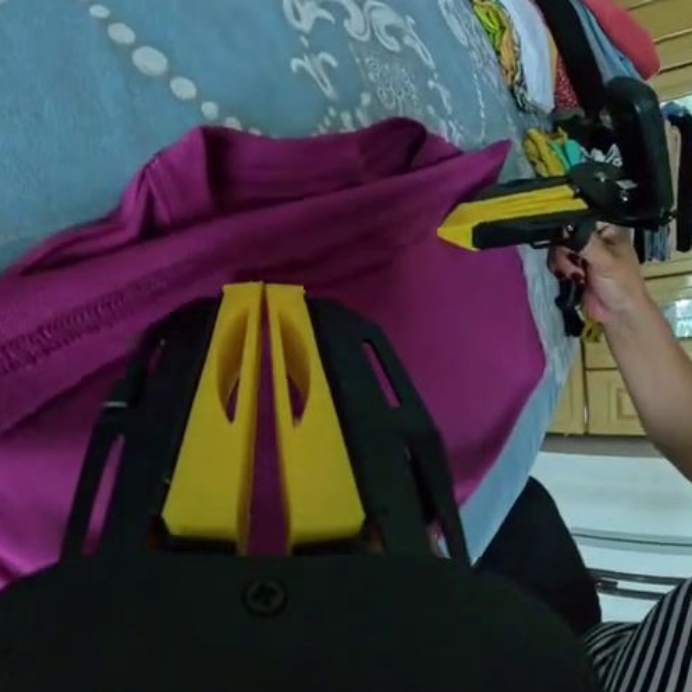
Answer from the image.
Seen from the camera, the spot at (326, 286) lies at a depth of 9.6 in.
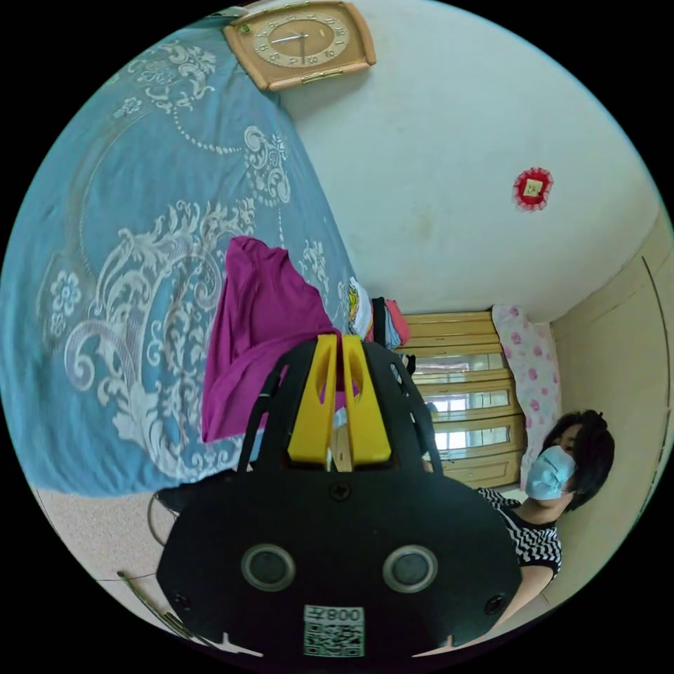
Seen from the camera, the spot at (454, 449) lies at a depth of 66.5 in.
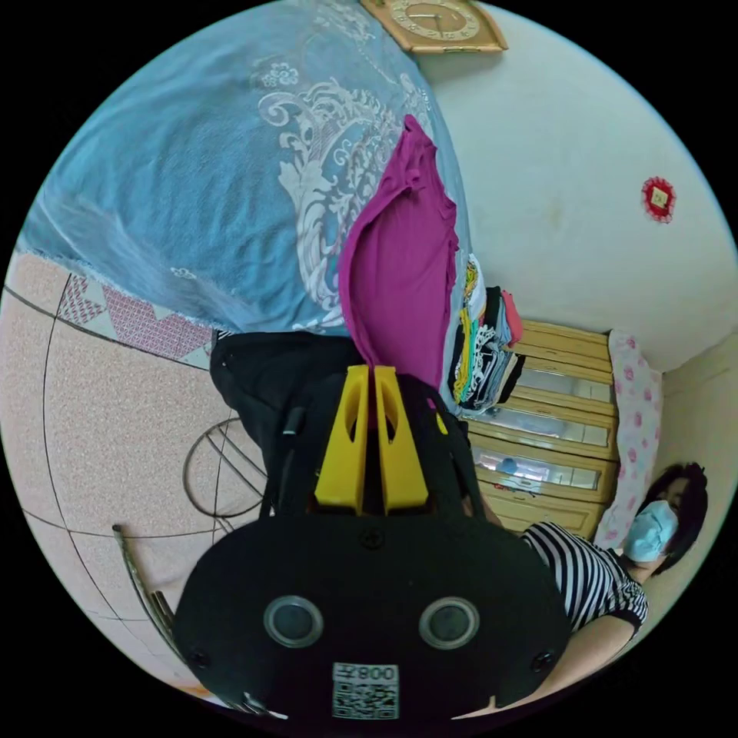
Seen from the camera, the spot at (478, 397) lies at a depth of 53.0 in.
